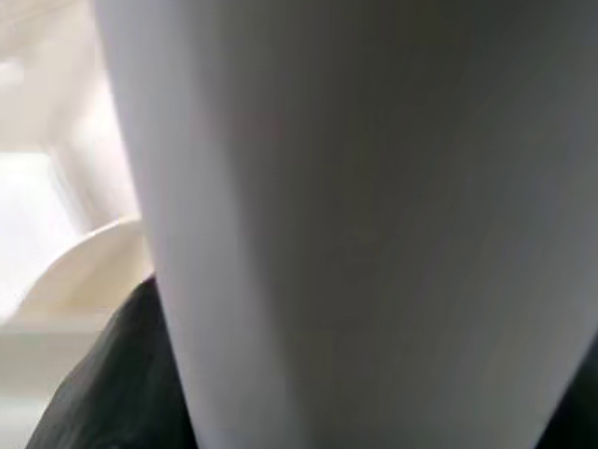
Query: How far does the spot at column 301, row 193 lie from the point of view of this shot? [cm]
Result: 5.2 cm.
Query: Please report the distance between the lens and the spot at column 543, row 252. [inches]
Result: 2.1 in.
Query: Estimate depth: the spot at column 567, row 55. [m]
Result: 0.044 m.
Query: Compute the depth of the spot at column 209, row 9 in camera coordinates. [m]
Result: 0.047 m.
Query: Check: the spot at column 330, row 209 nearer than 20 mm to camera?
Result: No.
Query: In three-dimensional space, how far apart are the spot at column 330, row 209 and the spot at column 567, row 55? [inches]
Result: 0.9 in.
